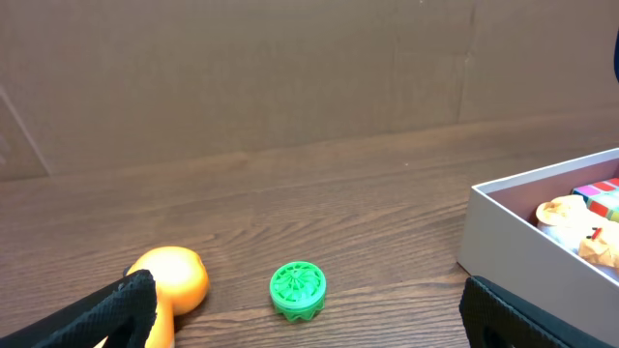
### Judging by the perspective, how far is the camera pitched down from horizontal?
29 deg

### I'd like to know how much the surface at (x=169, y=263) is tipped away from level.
21 deg

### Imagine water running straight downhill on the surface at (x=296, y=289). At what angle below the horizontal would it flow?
5 deg

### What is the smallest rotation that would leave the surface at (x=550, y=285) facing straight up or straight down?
88 deg

